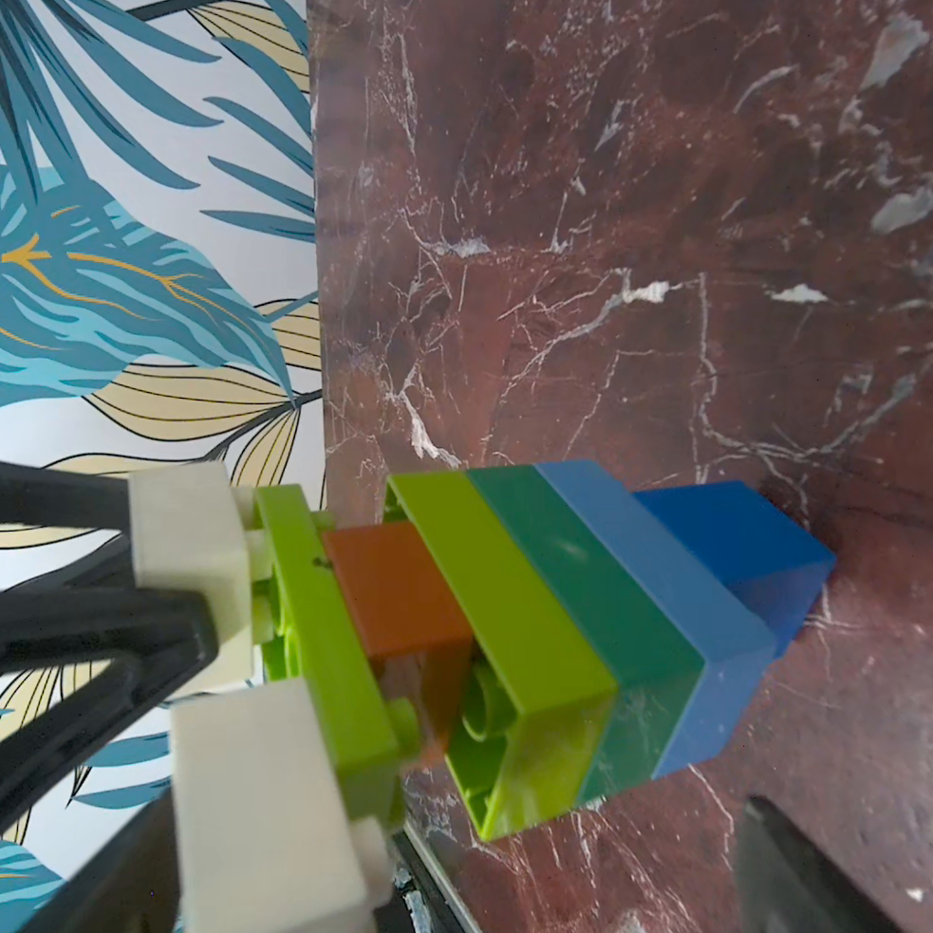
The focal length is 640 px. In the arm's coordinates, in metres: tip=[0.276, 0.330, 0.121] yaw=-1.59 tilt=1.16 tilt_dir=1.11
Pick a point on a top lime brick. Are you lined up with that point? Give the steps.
Top lime brick: at (318, 633)
Going straight down, the gripper lands at: (907, 696)
Error right in the image ~ -0.017 m
Error up in the image ~ 0.025 m
Image right, in the arm's axes = (cos(yaw), sin(yaw)) = (cos(-1.59), sin(-1.59)) = (-0.019, -1.000)
Image up, in the arm's axes = (-sin(yaw), cos(yaw)) = (1.000, -0.019)
Move = error right * image right + error up * image up = -0.017 * (-0.019, -1.000) + 0.025 * (1.000, -0.019) = (0.025, 0.017) m
Goal = tip + move = (0.276, 0.330) + (0.025, 0.017) = (0.301, 0.347) m
Length of the move = sqrt(0.025**2 + 0.017**2) = 0.030 m
Lined up (within 0.02 m)? 0.030 >= 0.02, so no
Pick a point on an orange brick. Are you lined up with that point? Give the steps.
Orange brick: at (396, 584)
Going straight down, the gripper lands at: (907, 696)
Error right in the image ~ -0.025 m
Error up in the image ~ 0.029 m
Image right, in the arm's axes = (cos(yaw), sin(yaw)) = (cos(-1.59), sin(-1.59)) = (-0.019, -1.000)
Image up, in the arm's axes = (-sin(yaw), cos(yaw)) = (1.000, -0.019)
Move = error right * image right + error up * image up = -0.025 * (-0.019, -1.000) + 0.029 * (1.000, -0.019) = (0.029, 0.024) m
Goal = tip + move = (0.276, 0.330) + (0.029, 0.024) = (0.305, 0.354) m
Length of the move = sqrt(0.029**2 + 0.024**2) = 0.038 m
Lined up (within 0.02 m)? 0.038 >= 0.02, so no
